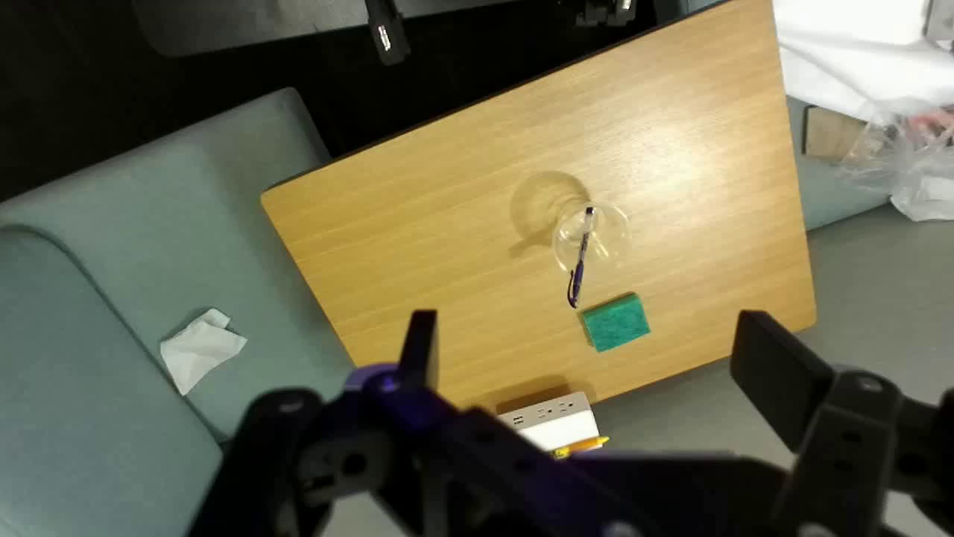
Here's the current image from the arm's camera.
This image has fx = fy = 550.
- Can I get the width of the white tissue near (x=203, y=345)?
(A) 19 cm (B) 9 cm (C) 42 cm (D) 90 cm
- (B) 9 cm
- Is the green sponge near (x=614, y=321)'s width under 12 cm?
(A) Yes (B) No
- (A) Yes
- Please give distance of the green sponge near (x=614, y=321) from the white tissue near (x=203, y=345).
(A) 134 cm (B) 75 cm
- (B) 75 cm
